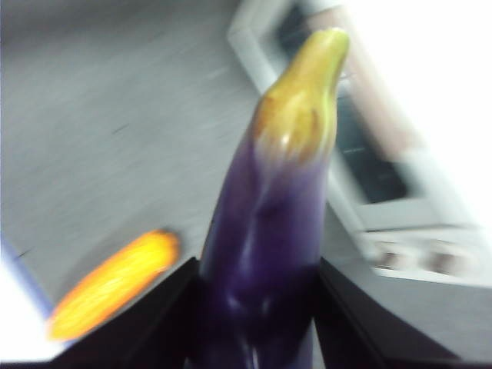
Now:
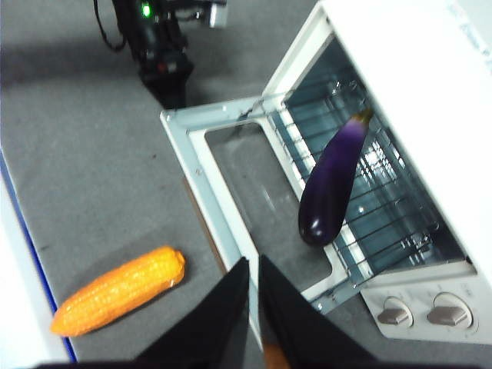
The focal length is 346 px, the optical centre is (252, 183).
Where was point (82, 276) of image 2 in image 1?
[69, 276]
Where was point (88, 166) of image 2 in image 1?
[44, 158]
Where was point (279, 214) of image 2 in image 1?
hidden
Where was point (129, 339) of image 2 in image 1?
hidden
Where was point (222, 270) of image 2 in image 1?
hidden
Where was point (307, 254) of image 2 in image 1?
hidden
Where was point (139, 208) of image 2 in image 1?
[112, 194]
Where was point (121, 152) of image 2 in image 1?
[77, 135]
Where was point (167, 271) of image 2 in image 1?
[155, 260]
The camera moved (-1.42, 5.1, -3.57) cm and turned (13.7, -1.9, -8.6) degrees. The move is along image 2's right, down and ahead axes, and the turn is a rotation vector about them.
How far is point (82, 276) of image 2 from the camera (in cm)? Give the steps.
In image 1: (69, 276)
Lens distortion: small
Without the rotation = (69, 276) rotated by (-13.7, 1.9, 8.6) degrees = (49, 339)
Disparity in y = 339 - 276 = 63 px
Pixels from centre = 339 - 183 = 156 px
Depth = (focal length * move down - pixels from centre * move ahead) / disparity = (346 * 5.1 - 156 * (-3.57)) / 63 = (1764.6 - (-556.92)) / 63 = 2321.52 / 63 = 36.8 cm
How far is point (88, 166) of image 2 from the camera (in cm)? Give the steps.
In image 1: (44, 158)
Lens distortion: small
Without the rotation = (44, 158) rotated by (-13.7, 1.9, 8.6) degrees = (59, 211)
Disparity in y = 211 - 166 = 45 px
Pixels from centre = 211 - 183 = 28 px
Depth = (focal length * move down - pixels from centre * move ahead) / disparity = (346 * 5.1 - 28 * (-3.57)) / 45 = (1764.6 - (-99.96)) / 45 = 1864.56 / 45 = 41.4 cm
